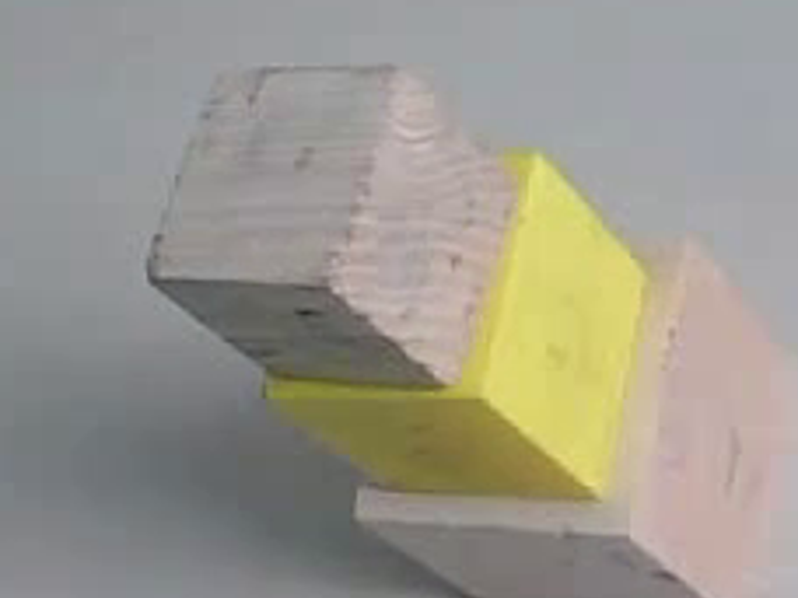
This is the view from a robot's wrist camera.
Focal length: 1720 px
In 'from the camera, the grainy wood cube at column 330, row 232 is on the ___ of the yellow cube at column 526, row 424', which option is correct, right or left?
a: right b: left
b
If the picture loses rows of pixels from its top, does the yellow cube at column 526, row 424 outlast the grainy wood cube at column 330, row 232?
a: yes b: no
a
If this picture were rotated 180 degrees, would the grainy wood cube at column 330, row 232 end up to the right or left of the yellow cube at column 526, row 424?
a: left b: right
b
